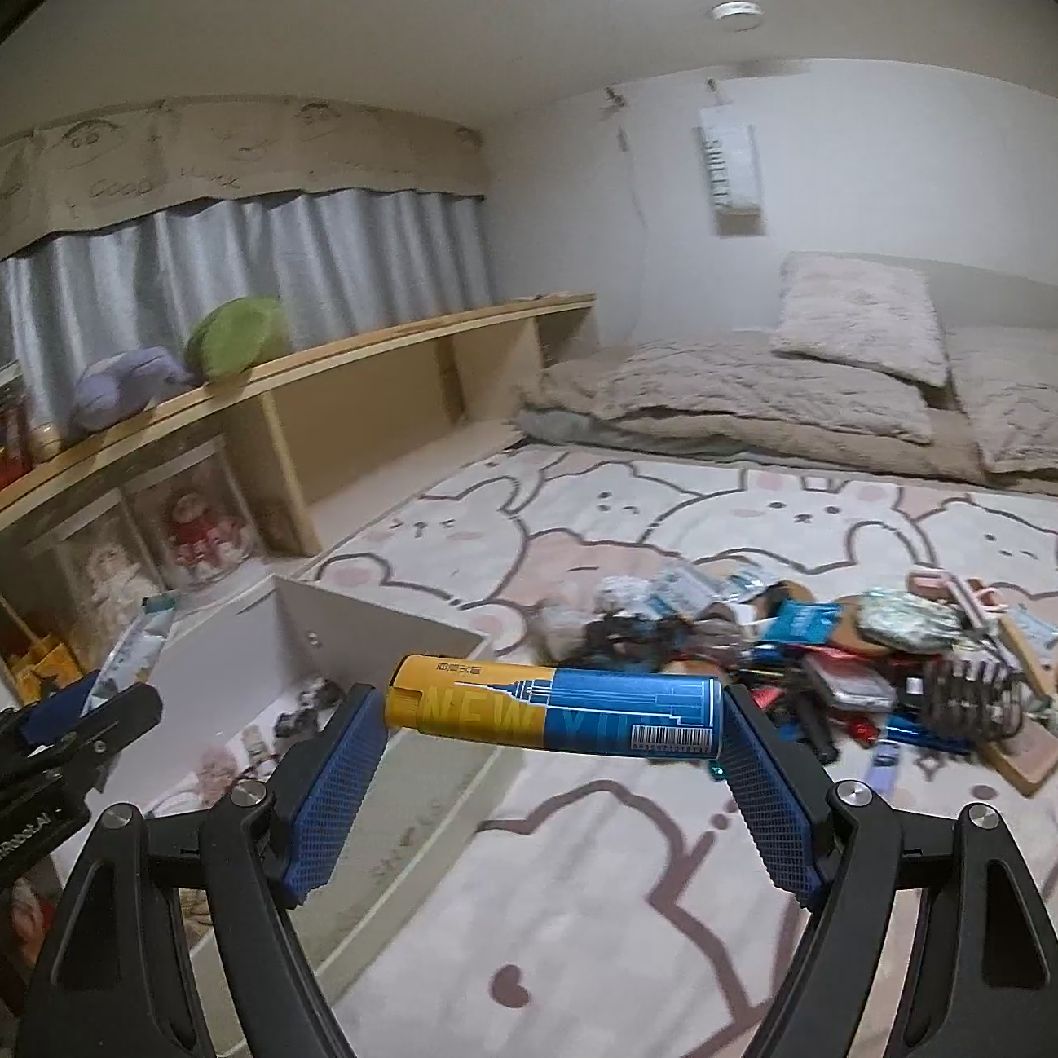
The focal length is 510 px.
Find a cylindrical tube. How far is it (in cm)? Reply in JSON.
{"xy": [610, 713], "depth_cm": 10.1}
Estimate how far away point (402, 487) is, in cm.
87.5
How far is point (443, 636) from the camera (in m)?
0.328
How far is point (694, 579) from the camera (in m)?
0.487
